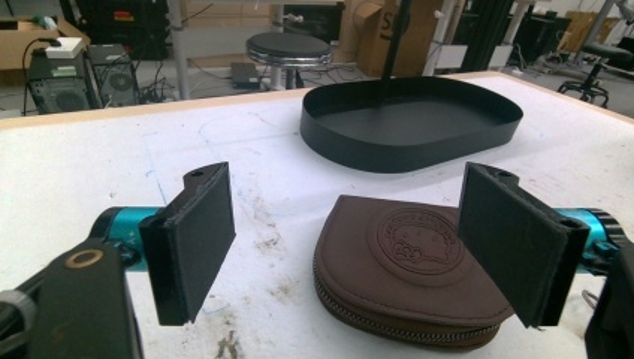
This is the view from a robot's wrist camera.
Input: Looking at this photo, what's the depth of the point at <332, 244> (metres)?
Output: 0.184 metres.
Input: Looking at this photo, what's the depth of the point at <121, 51> (metres)?
Output: 1.407 metres.
Input: Looking at this photo, what's the depth of the point at <507, 42> (metres)?
Output: 2.514 metres.
Input: Looking at this photo, what's the depth of the point at <368, 42> (metres)?
Output: 2.688 metres.
Input: Looking at this photo, what's the depth of the point at <380, 136> (metres)?
Output: 0.362 metres.
Input: Looking at this photo, what's the depth of the point at <169, 165> (metres)?
Output: 0.274 metres.
